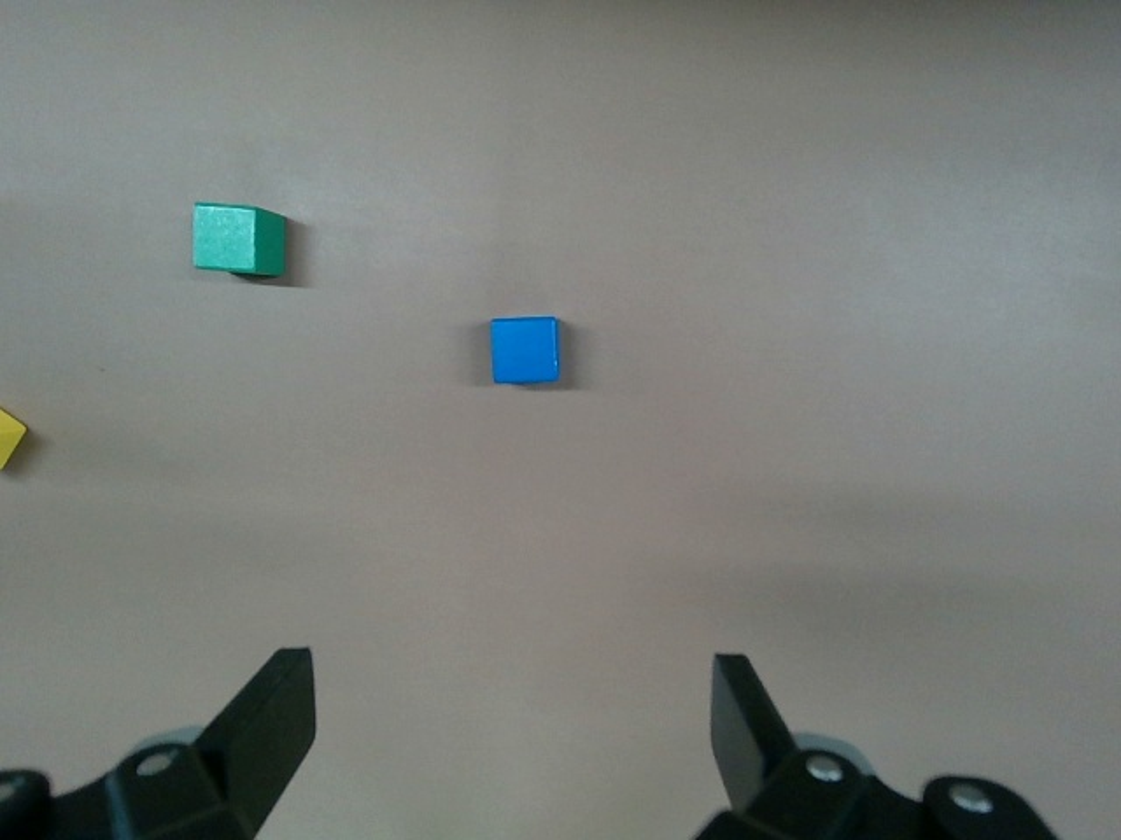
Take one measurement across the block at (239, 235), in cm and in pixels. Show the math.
Real span ~ 5.0 cm
Edge pixels: (237, 272), (241, 206)
Span in the image = sqrt((241 - 237)**2 + (272 - 206)**2) = 66 px
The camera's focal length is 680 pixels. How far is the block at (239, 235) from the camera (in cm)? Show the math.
Distance from the camera = focal length * real span / span in the image = 680 * 5.0 / 66 = 51.5 cm
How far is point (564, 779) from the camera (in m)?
0.620
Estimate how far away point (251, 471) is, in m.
0.590
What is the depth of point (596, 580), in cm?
59.3
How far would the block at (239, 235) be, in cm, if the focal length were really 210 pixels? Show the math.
Distance from the camera = focal length * real span / span in the image = 210 * 5.0 / 66 = 15.9 cm
